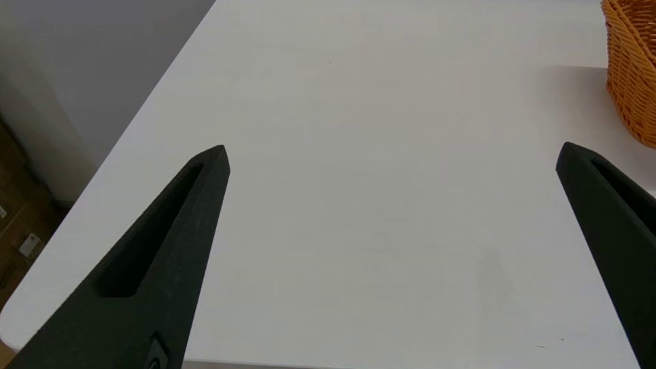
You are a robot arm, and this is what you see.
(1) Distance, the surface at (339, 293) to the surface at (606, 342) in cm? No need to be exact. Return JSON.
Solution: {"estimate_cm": 18}
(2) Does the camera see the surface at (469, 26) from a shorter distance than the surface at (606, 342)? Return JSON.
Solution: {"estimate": false}
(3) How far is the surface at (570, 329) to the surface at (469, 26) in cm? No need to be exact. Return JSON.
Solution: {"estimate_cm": 44}
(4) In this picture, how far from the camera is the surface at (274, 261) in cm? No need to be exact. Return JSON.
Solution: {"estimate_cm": 33}
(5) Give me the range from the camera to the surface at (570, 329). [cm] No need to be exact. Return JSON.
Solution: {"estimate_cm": 29}
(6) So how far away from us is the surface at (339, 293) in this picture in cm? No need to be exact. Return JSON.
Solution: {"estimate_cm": 31}
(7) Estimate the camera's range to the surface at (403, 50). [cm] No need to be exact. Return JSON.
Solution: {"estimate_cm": 54}
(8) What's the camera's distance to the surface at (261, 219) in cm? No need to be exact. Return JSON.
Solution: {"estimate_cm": 36}
